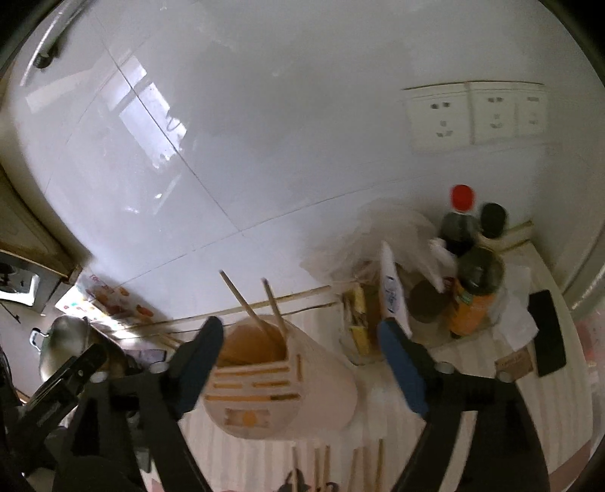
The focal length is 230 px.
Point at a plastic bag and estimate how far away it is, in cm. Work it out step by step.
Location: (343, 260)
Edge pixels: (372, 202), (372, 283)
Size in pixels = 283 - 202 = 81 px
Actual size ≈ 10.8 cm
Depth = focal length · actual size / size in pixels = 230 · 10.8 / 81 = 30.7 cm
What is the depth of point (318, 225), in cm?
32.3
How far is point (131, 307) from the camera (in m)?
0.533
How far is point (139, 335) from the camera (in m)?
0.658
